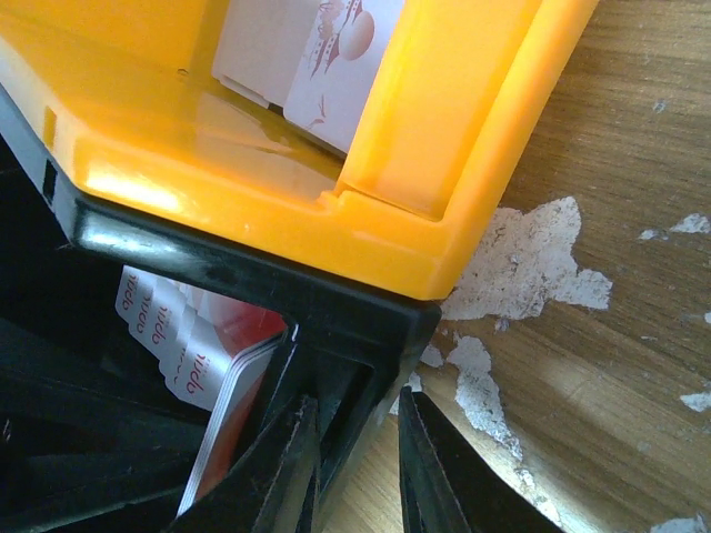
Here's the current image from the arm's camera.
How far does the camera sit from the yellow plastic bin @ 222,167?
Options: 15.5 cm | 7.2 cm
7.2 cm
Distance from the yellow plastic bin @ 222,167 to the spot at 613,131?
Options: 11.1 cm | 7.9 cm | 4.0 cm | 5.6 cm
7.9 cm
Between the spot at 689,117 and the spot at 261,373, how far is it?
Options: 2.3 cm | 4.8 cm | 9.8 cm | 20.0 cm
9.8 cm
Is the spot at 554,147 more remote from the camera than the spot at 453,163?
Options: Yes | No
Yes
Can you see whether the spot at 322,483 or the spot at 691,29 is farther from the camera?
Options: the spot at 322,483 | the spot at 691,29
the spot at 322,483
